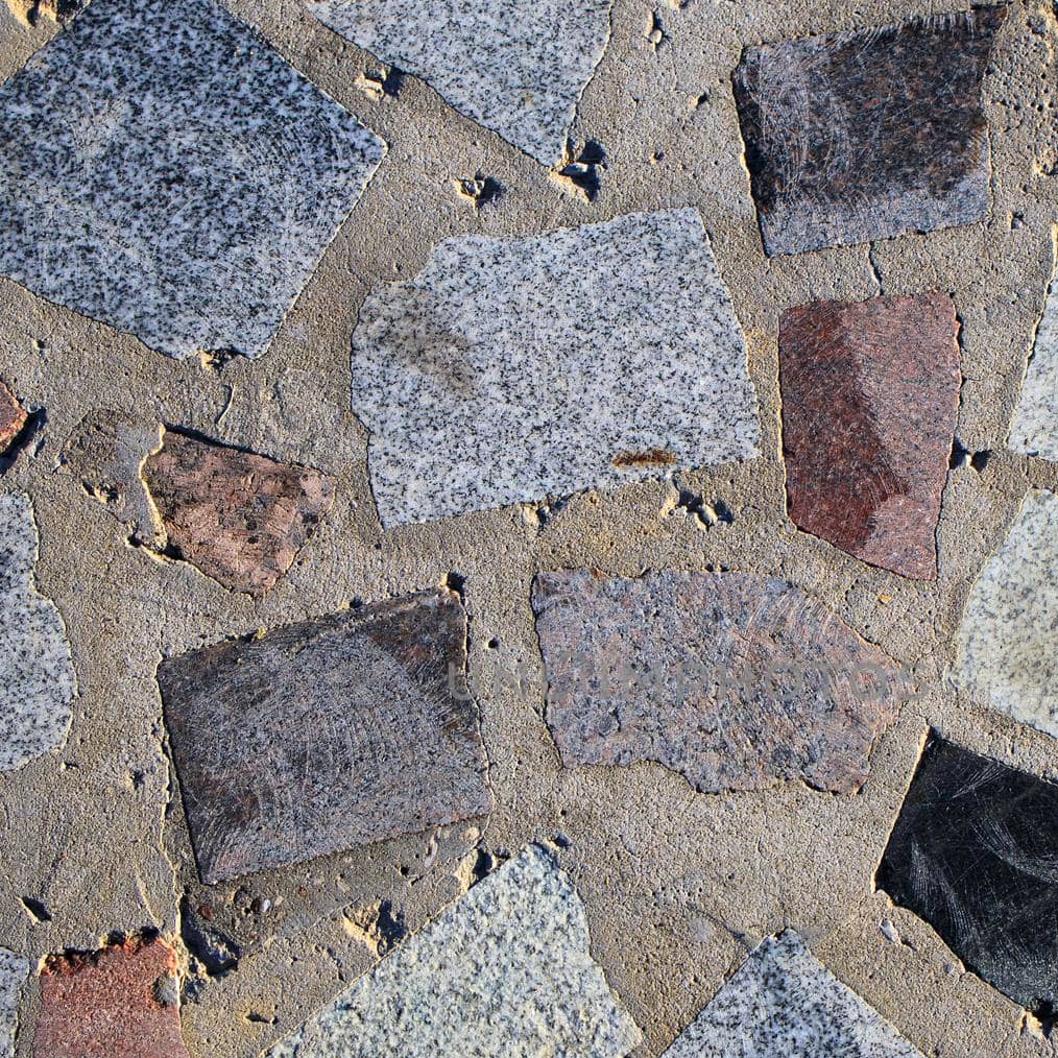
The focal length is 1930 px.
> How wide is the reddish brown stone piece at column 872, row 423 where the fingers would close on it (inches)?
around 2.3 inches
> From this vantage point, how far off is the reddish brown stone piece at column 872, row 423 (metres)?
around 0.654 metres
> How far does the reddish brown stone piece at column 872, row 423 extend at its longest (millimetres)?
around 89 millimetres
